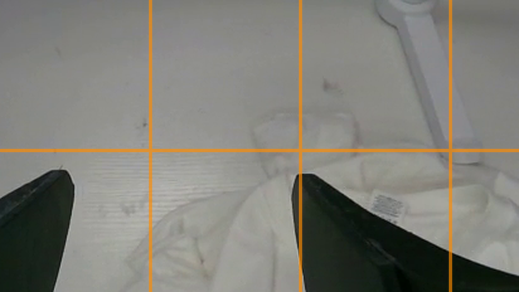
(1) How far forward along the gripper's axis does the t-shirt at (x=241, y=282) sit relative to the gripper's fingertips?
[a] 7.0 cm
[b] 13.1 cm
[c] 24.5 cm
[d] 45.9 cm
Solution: [a]
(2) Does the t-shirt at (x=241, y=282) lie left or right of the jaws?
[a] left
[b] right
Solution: [b]
